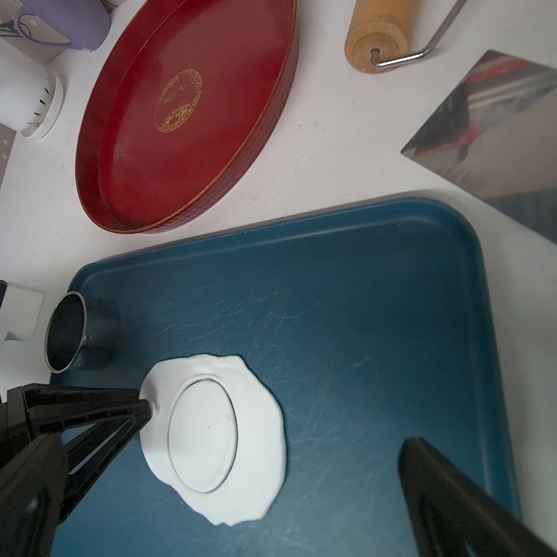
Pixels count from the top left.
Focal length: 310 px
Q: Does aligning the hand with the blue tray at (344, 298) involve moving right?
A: Yes
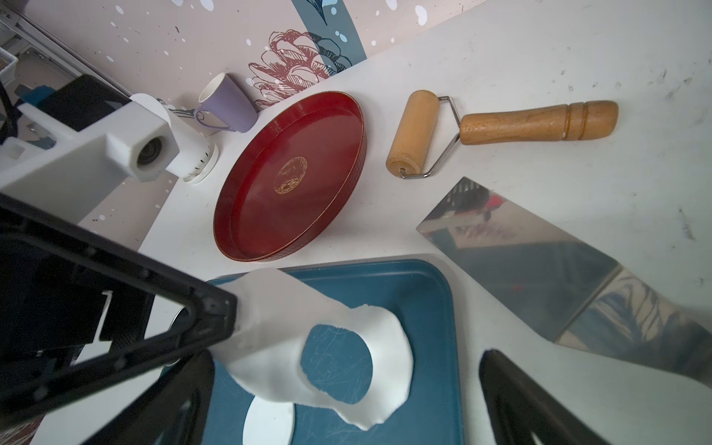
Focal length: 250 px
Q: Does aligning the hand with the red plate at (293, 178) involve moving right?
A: No
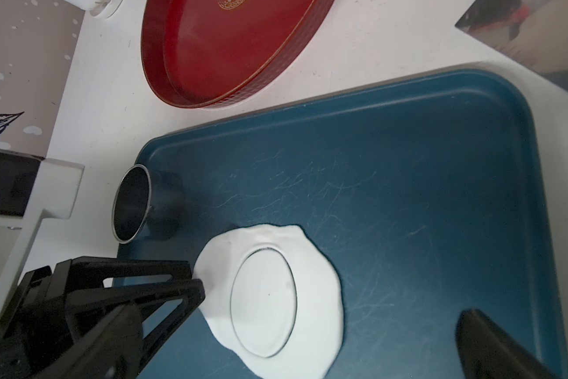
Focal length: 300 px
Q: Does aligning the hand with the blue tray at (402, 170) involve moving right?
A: Yes
